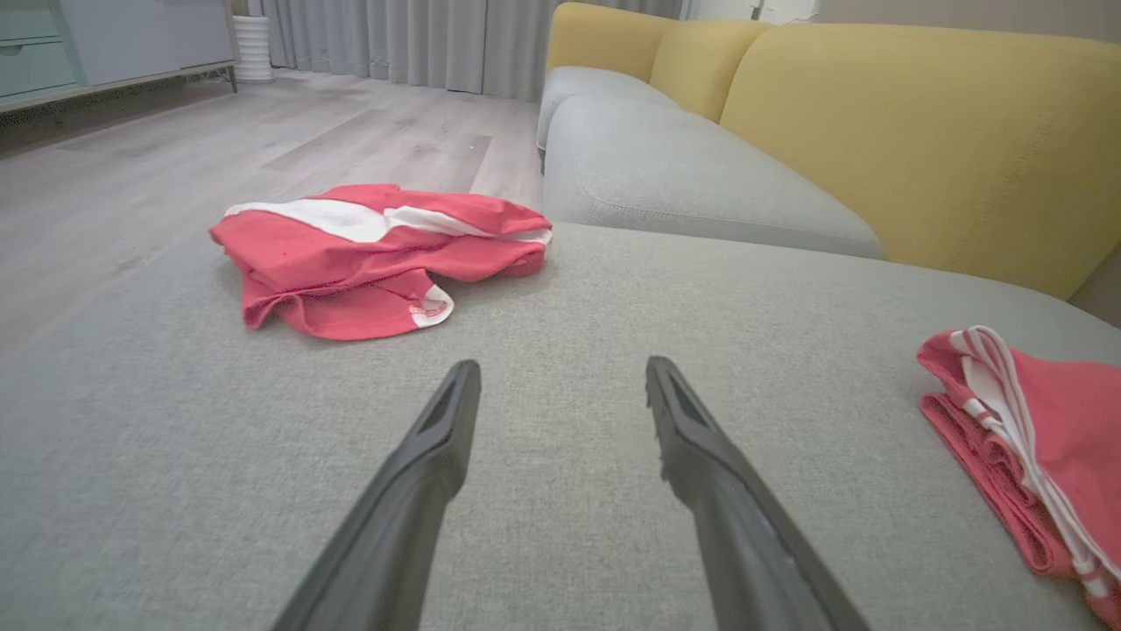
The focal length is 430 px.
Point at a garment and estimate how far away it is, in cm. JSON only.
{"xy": [336, 252], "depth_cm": 26.1}
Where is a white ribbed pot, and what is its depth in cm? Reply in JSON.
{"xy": [250, 27], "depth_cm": 247.5}
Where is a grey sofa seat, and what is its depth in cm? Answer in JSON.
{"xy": [652, 172], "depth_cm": 73.7}
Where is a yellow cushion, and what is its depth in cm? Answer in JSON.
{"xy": [948, 125], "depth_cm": 67.8}
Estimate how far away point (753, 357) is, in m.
0.288
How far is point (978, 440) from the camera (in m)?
0.235
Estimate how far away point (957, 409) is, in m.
0.248
